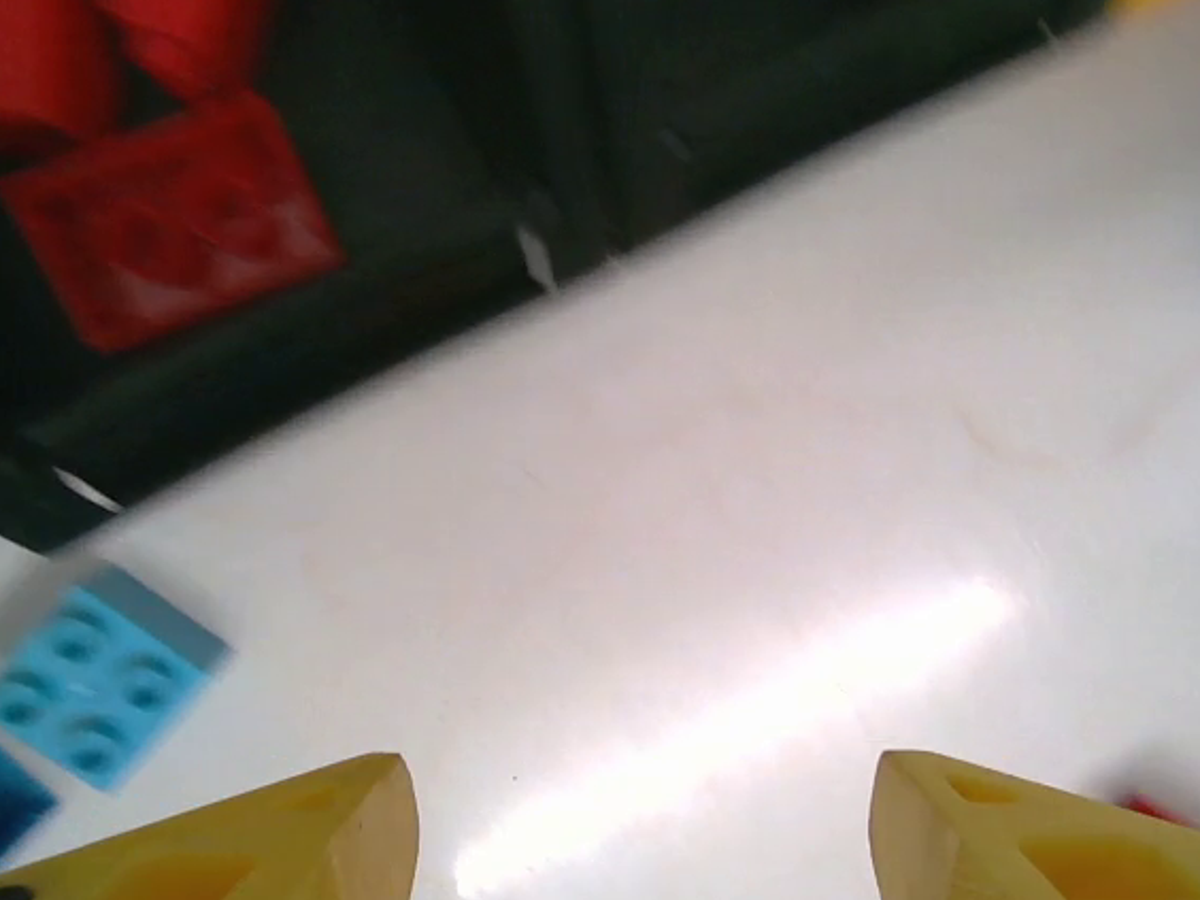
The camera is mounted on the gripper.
> If a horizontal line swept up the image from its bottom edge, which would it touch first, the light blue lego located at column 86, row 671 or the red lego located at column 162, row 215? Answer in JSON.
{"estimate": "the light blue lego"}
> A caption banner slides in from one edge of the photo. From which edge, top or bottom, must it come to cover the red lego located at column 162, row 215 before the light blue lego located at column 86, row 671? Answer in JSON.
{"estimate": "top"}
